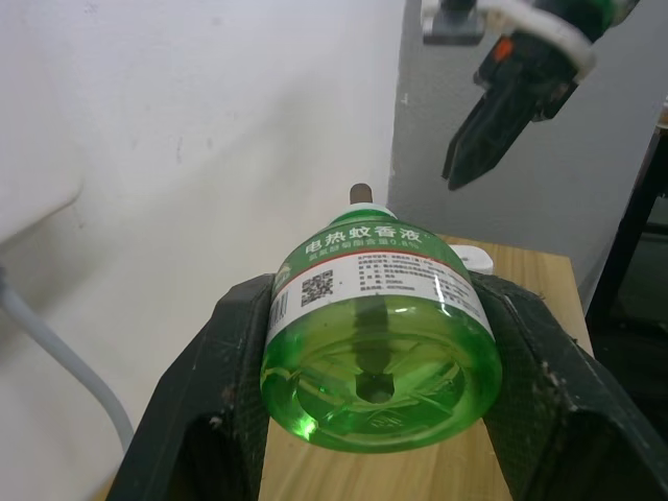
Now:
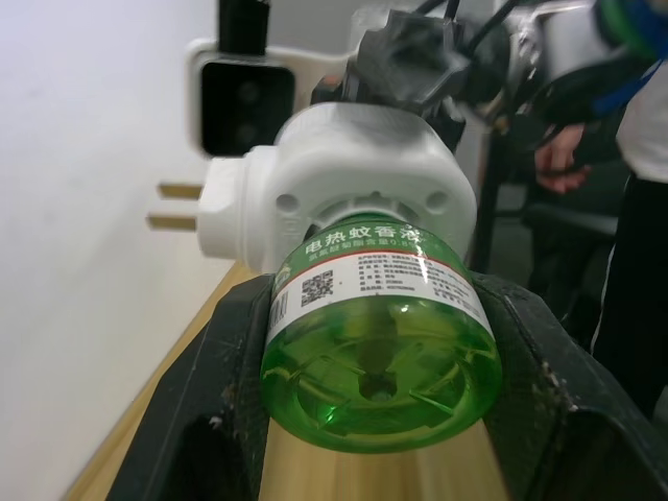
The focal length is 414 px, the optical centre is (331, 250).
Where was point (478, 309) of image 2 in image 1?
on the gripper
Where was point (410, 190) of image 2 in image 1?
moved
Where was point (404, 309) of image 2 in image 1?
moved
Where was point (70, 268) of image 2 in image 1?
[209, 207]
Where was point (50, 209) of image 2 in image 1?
[201, 148]
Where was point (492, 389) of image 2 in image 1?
on the gripper
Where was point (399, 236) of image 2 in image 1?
on the gripper
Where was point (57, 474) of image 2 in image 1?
hidden
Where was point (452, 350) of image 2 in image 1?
on the gripper
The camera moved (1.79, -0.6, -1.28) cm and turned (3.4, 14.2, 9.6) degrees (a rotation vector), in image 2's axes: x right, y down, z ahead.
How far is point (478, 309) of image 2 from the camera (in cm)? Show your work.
In image 1: it moves with the camera, so can't triangulate
Depth ≈ 7.1 cm
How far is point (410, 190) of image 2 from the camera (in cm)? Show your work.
In image 1: it moved, so can't triangulate
Depth ≈ 10.0 cm
